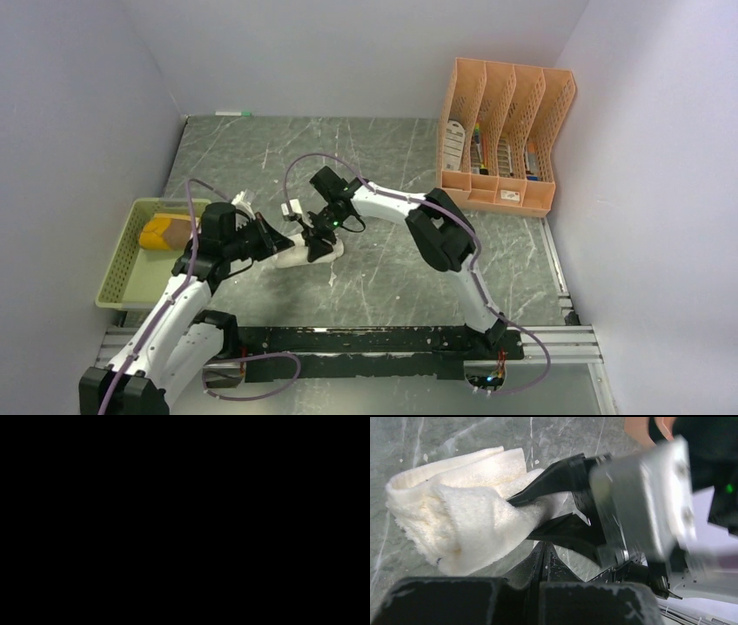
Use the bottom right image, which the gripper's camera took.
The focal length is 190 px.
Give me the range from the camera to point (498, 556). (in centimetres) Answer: ~17.8 centimeters
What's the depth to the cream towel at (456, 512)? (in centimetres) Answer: ~14.8 centimeters
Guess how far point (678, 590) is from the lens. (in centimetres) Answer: ~45.0 centimeters
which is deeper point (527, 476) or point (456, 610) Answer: point (527, 476)
